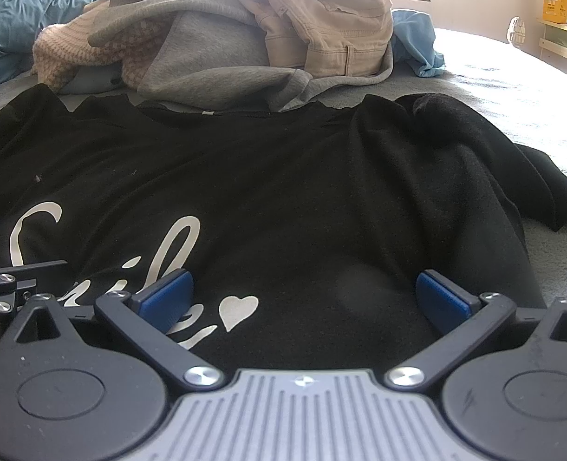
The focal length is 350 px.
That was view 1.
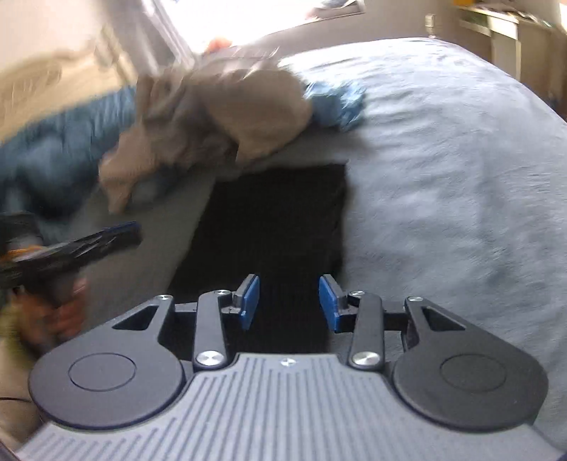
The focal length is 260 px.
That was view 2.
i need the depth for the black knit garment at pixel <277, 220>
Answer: 0.36 m
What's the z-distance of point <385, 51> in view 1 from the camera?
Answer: 0.40 m
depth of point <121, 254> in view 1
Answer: 0.15 m
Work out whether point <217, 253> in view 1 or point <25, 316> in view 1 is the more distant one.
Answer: point <217, 253> in view 1
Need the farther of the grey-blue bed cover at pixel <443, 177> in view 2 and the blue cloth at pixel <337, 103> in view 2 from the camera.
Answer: the blue cloth
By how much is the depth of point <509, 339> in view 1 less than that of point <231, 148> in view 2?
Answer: 0.44 m
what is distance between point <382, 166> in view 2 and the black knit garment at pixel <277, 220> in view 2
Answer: 0.18 m
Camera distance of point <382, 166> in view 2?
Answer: 0.38 m
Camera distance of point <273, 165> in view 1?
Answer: 0.21 m
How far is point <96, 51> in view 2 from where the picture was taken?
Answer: 1.07 m
